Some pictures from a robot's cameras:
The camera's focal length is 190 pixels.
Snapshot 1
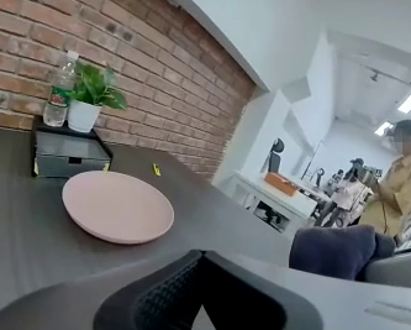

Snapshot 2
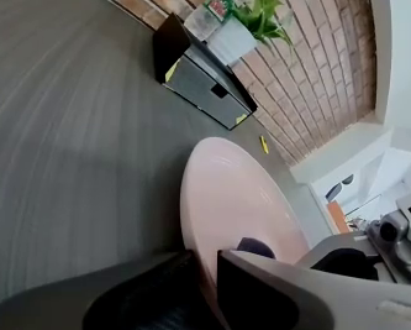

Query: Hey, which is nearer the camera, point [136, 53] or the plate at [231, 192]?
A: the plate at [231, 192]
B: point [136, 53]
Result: A
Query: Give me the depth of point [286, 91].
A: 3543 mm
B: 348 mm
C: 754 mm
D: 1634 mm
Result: C
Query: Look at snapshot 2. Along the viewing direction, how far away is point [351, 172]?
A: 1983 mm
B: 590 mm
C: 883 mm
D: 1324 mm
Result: D
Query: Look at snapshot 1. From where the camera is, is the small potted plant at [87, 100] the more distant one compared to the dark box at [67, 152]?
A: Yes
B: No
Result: A
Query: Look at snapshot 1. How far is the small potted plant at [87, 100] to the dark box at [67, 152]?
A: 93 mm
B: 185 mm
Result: B
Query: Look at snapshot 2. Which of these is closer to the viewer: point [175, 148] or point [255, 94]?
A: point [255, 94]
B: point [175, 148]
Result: B
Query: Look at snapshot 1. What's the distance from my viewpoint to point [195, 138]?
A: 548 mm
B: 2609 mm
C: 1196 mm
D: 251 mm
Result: C
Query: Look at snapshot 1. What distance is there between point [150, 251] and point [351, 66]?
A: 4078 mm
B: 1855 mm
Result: A
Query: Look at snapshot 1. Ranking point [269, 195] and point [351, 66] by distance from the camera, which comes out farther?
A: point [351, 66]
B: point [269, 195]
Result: A
